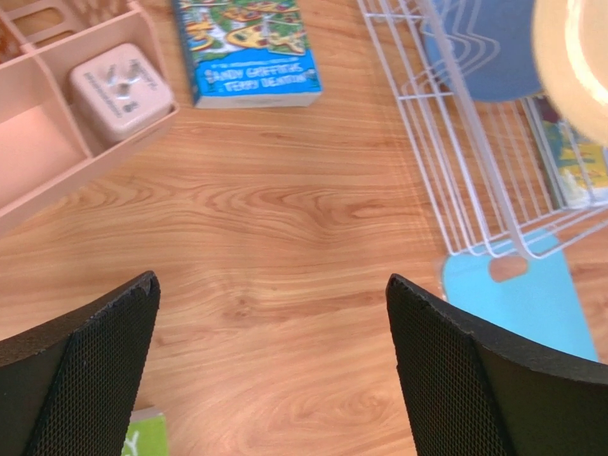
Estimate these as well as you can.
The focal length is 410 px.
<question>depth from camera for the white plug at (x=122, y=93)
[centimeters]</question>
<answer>30.0 cm.</answer>
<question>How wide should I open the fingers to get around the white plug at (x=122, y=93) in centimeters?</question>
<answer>6.5 cm.</answer>
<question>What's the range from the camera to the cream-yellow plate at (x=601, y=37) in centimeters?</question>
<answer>25.9 cm.</answer>
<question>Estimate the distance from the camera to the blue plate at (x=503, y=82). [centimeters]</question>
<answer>48.7 cm.</answer>
